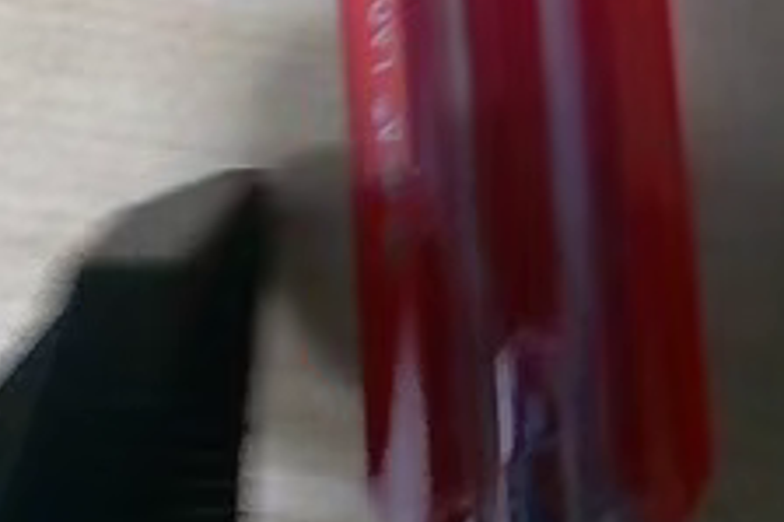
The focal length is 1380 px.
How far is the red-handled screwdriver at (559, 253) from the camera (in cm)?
9.7
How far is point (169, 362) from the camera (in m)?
0.079
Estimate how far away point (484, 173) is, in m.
0.094
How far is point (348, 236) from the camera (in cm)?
10.9
